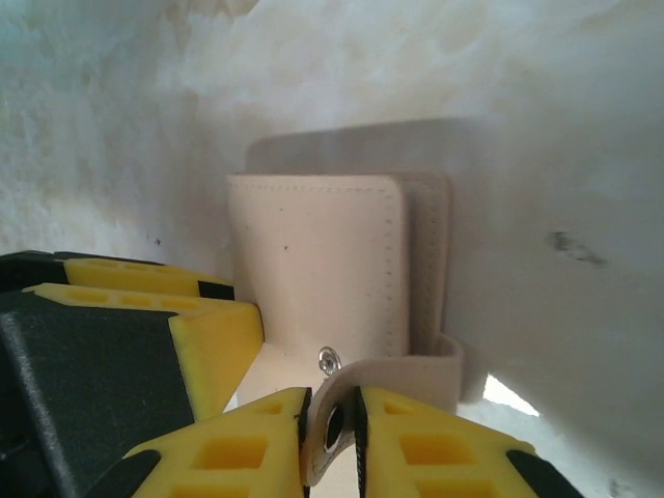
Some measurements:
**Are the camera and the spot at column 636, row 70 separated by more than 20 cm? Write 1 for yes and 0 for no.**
0

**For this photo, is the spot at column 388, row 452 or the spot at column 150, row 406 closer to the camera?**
the spot at column 388, row 452

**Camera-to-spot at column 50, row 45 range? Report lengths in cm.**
25.5 cm

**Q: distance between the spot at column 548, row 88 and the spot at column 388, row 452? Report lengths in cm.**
7.8 cm

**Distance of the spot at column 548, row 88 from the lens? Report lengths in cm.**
8.5 cm

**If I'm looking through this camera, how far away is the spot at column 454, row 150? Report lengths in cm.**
10.0 cm

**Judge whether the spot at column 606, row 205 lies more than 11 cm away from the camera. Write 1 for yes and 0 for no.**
0

